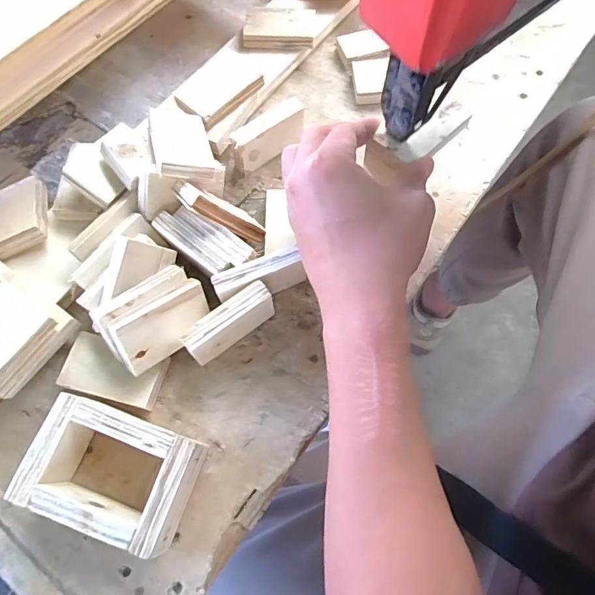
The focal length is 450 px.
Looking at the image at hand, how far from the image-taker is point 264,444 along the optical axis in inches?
12.82

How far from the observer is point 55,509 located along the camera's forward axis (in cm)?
27.3

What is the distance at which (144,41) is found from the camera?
48.3cm

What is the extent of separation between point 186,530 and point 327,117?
1.246 ft

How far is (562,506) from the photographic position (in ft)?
1.08

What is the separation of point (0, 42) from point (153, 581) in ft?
1.32

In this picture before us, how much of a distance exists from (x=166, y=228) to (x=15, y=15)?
0.671 ft

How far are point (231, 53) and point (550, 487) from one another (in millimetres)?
487

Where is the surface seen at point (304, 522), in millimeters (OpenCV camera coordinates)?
(7, 214, 426)

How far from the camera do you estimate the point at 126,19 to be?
0.40m

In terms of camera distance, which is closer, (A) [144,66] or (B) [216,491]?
(B) [216,491]

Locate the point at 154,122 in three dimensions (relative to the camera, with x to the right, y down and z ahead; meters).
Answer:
(-0.118, -0.144, 0.368)

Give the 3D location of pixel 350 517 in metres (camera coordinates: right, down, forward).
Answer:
(0.028, 0.118, 0.240)

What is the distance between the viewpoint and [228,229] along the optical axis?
1.147 feet

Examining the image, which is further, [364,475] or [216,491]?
[216,491]

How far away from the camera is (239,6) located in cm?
50.4

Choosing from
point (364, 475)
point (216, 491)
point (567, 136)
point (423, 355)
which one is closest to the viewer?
point (364, 475)

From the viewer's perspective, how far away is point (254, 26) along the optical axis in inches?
17.53

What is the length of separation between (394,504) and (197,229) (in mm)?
237

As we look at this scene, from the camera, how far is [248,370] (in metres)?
0.35

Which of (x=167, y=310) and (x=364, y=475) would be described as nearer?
(x=364, y=475)

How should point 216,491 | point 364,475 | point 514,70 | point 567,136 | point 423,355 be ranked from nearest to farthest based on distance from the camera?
1. point 364,475
2. point 216,491
3. point 514,70
4. point 567,136
5. point 423,355

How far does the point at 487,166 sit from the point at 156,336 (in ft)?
1.08
